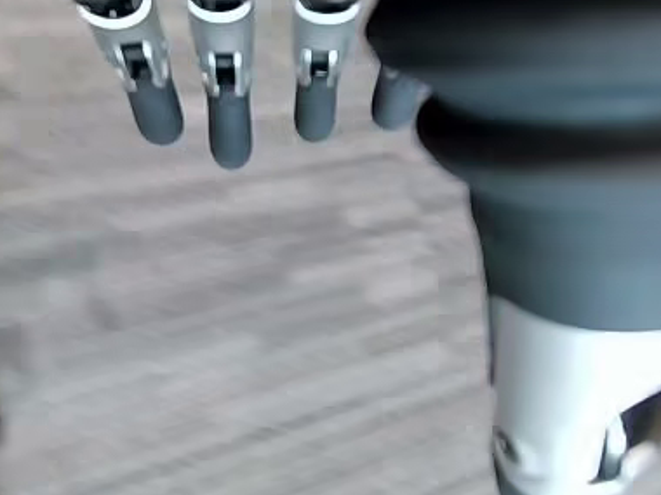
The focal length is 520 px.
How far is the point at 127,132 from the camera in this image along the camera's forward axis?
572mm

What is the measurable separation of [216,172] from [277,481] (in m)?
0.36

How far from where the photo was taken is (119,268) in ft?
1.80

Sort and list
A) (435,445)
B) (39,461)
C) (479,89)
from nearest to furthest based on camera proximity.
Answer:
(479,89) < (39,461) < (435,445)

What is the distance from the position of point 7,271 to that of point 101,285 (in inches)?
3.53

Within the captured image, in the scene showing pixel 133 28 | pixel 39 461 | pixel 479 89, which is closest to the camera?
pixel 479 89

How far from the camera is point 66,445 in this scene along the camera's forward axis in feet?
1.65

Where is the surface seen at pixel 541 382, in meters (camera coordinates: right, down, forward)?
(0.024, 0.016, 0.064)

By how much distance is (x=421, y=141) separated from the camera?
0.206 ft

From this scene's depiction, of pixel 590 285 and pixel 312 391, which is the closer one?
pixel 590 285

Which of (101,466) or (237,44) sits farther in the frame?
(101,466)

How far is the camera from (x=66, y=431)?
1.654 ft

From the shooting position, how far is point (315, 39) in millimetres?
141

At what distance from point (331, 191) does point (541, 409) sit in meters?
0.62

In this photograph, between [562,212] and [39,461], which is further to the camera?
[39,461]

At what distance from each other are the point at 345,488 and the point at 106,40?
608mm

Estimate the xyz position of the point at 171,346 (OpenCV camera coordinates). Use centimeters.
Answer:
(-17.3, 10.8, 56.1)

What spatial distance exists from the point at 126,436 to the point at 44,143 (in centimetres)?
31.8

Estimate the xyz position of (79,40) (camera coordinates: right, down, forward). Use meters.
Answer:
(-0.278, -0.229, 0.561)

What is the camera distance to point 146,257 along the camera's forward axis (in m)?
0.56

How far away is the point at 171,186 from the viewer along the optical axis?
23.09 inches

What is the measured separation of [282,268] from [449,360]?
0.26 m

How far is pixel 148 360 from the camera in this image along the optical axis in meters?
0.55
